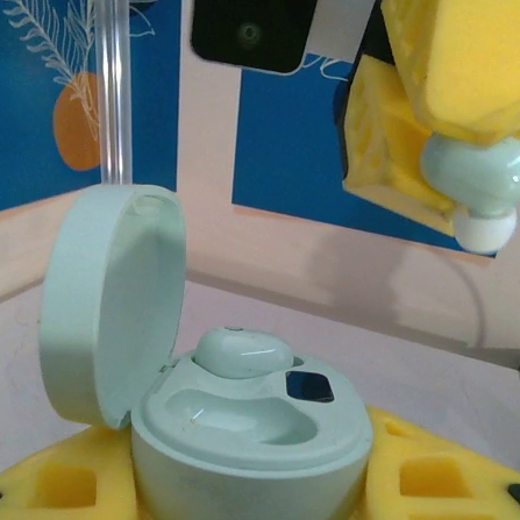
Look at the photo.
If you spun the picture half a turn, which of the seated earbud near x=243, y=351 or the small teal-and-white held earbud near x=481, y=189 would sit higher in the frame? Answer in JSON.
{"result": "the seated earbud"}
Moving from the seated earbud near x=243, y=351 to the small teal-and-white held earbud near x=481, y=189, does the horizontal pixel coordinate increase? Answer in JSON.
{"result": "yes"}
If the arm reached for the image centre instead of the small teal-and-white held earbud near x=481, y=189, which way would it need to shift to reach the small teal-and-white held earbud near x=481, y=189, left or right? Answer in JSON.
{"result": "right"}
